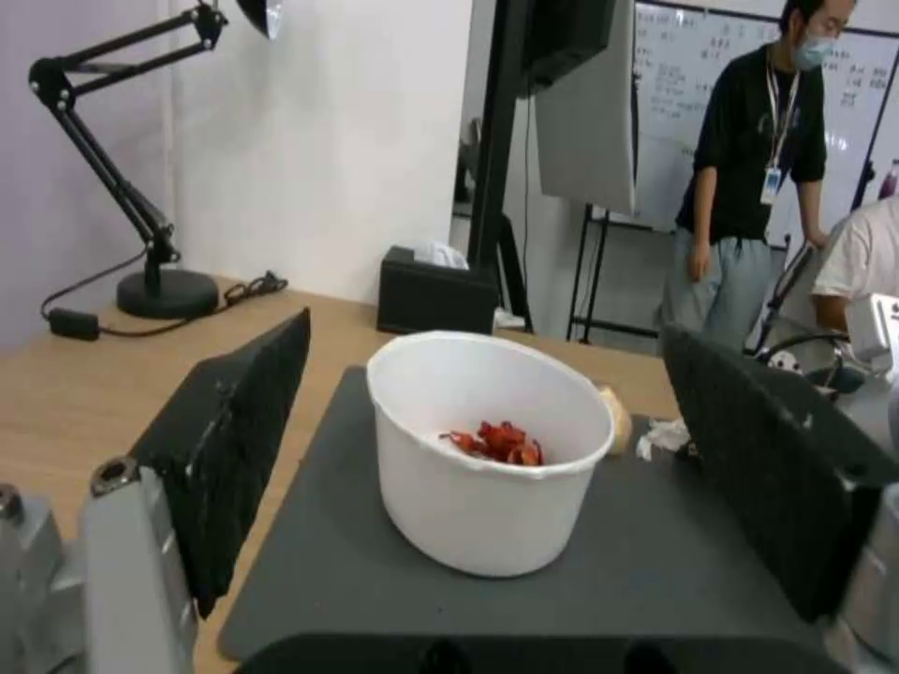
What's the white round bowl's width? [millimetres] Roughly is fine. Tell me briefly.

My estimate is 177 millimetres.

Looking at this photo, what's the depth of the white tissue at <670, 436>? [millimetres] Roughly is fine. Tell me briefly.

I'd estimate 587 millimetres.

